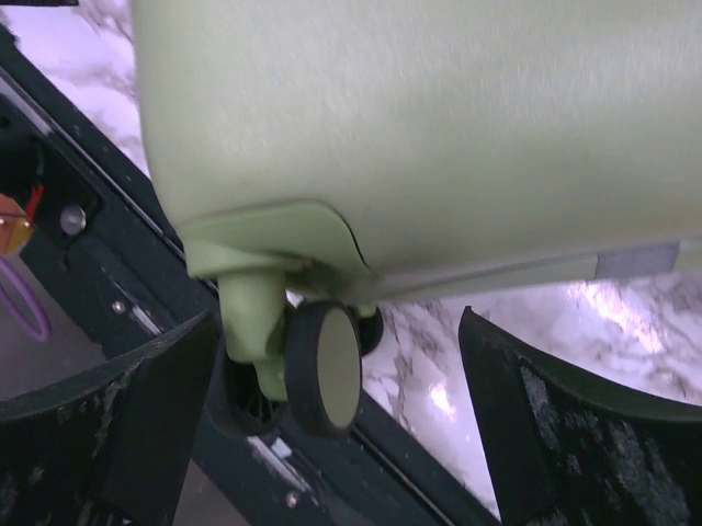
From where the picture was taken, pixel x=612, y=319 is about 0.300 meters away.
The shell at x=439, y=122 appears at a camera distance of 0.113 meters.
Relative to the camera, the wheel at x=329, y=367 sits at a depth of 0.161 meters.
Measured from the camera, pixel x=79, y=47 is 0.438 meters away.
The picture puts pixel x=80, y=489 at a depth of 0.075 meters.
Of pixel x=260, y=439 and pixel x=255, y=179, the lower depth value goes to pixel x=255, y=179.
